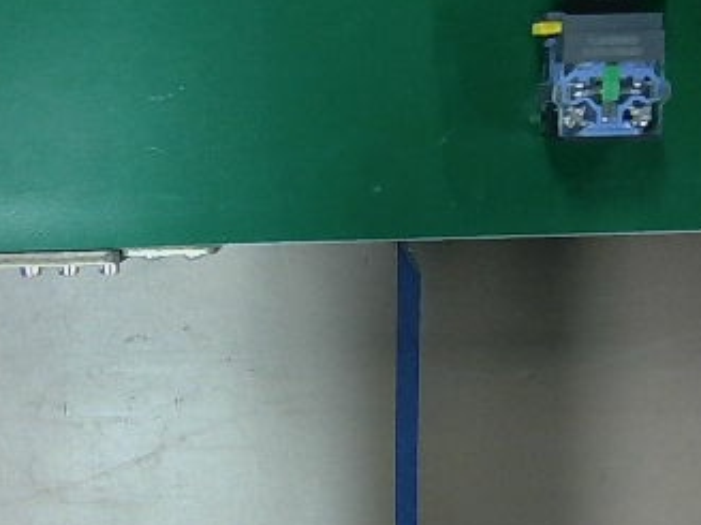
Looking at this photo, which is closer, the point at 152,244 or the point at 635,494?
the point at 152,244

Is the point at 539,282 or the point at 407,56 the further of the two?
the point at 539,282

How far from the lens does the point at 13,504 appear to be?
0.436 meters

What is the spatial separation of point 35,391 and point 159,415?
0.055 meters

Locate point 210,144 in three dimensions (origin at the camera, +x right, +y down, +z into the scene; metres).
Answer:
(-0.049, -0.041, 0.348)

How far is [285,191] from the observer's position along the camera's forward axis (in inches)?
13.77

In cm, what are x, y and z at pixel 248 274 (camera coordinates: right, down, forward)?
(-4.4, 0.5, 42.6)

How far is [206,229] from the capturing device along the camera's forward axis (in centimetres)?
35.1

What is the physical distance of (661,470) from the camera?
0.443 metres

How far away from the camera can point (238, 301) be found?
0.427m

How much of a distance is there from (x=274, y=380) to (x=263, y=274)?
0.156 feet

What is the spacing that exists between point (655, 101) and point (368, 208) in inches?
3.98

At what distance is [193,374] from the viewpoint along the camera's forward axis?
431 millimetres

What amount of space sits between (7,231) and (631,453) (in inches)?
11.04

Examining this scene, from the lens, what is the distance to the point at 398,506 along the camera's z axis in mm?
441

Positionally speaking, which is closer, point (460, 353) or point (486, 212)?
point (486, 212)

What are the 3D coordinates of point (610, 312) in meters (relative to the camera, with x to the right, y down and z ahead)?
(0.113, 0.022, 0.432)

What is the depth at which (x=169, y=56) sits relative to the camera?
344mm

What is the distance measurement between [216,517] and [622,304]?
203mm

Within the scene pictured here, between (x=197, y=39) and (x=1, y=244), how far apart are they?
10.0cm

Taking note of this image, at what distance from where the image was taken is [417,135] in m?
0.349
